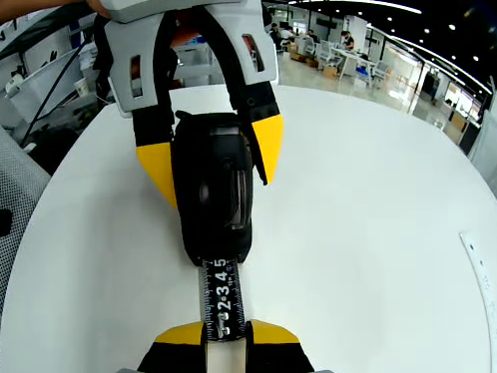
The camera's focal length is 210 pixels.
Query: check: width of the tape measure seen at <223, 308> < 39 mm?
Result: yes
Query: Distance of the tape measure seen at <223, 308> from the lens in mm?
Result: around 119 mm
